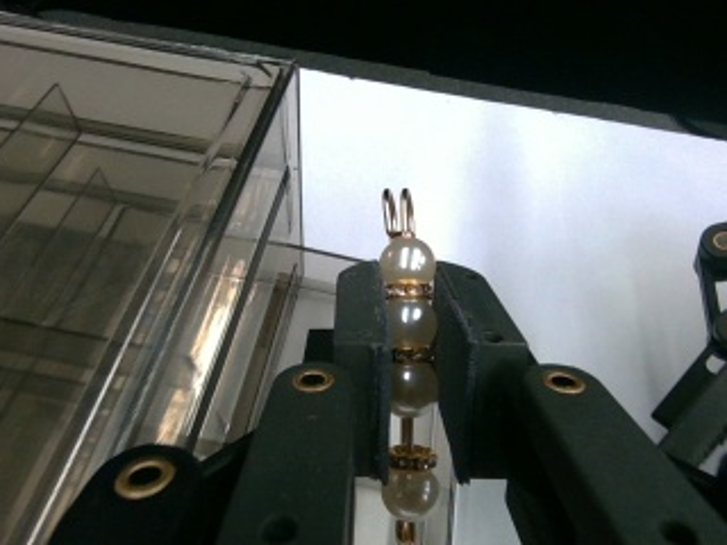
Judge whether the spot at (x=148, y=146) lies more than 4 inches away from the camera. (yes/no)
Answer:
yes
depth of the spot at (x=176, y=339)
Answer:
3.5 inches
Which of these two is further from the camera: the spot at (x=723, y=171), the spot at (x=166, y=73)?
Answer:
the spot at (x=723, y=171)
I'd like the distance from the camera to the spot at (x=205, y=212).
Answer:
4.0 inches
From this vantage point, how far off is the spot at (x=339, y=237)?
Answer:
9.0 inches
